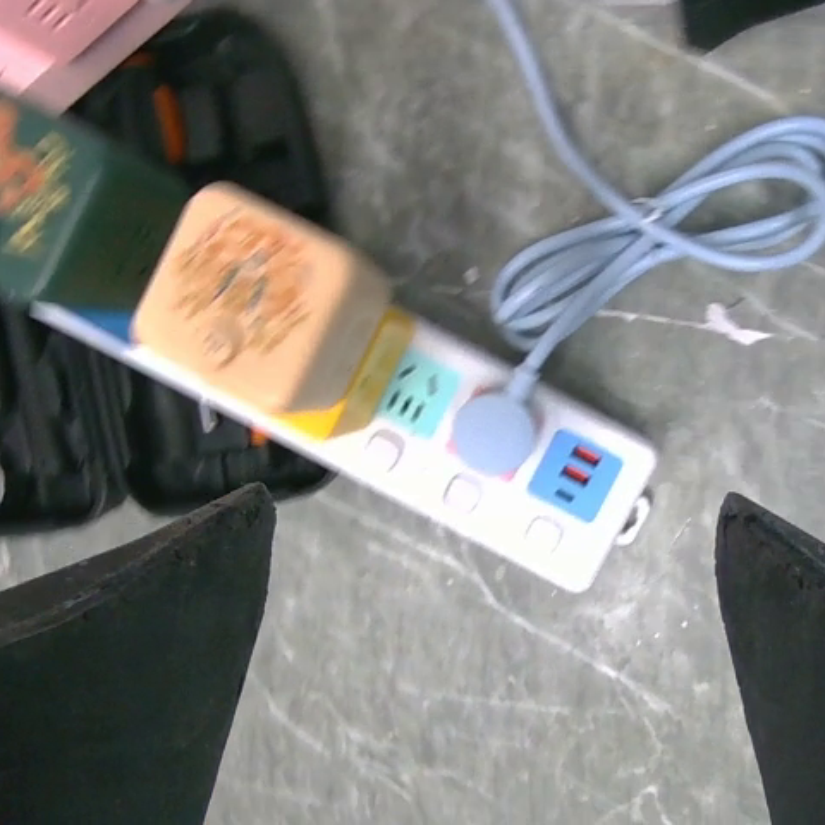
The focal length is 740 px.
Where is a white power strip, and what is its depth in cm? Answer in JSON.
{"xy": [549, 516], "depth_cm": 34.3}
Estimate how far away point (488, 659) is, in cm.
40.6
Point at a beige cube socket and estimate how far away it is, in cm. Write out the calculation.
Pixel: (265, 301)
Opposite edges: (221, 388), (305, 221)
Apparent size = √((305 - 221)² + (388 - 221)²) = 187 px
Real size ≈ 5.6 cm
Depth = focal length × real size / apparent size = 740 × 5.6 / 187 = 22.2 cm
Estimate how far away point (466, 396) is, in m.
0.340
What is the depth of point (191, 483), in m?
0.429
